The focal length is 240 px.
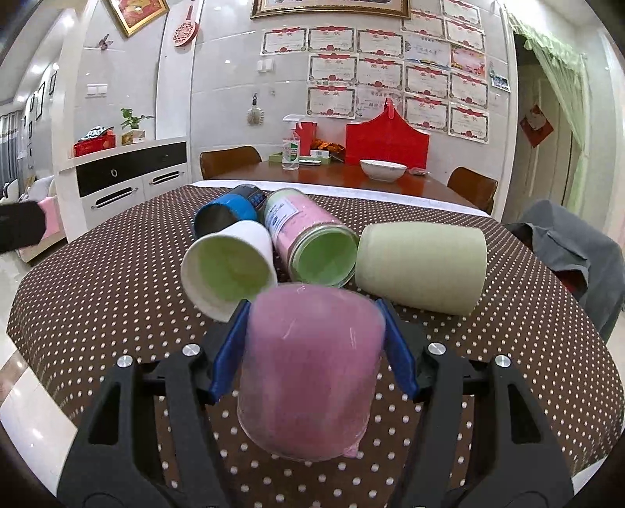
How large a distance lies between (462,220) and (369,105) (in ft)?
3.33

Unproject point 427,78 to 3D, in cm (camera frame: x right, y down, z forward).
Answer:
(64.0, -92.3, 102.0)

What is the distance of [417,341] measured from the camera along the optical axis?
0.262ft

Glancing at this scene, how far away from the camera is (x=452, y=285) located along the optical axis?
0.526ft

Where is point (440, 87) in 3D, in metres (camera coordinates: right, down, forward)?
(0.720, -0.876, 1.025)

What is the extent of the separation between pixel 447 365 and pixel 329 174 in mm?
787

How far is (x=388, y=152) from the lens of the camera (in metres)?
1.07

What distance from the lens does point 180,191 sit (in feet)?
1.78

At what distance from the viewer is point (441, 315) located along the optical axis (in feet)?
0.63

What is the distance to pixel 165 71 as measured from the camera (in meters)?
1.20

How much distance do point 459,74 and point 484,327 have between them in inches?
58.41

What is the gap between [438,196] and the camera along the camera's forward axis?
0.64m

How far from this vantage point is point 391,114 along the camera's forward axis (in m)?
0.98

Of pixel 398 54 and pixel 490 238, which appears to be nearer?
pixel 490 238

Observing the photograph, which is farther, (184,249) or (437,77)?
(437,77)

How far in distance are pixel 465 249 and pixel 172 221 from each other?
414 millimetres

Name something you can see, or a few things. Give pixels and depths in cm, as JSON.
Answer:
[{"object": "blue cylinder", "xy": [230, 211], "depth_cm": 24.1}, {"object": "blurred translucent pink plastic cup", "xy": [308, 375], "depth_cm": 7.3}, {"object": "pale green mug", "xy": [421, 270], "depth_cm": 17.0}, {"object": "white paper cup", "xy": [230, 270], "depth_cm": 18.8}, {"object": "pink-labelled green jar", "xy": [312, 242], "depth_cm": 19.4}, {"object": "brown polka-dot desk", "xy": [117, 297], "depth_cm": 17.9}]
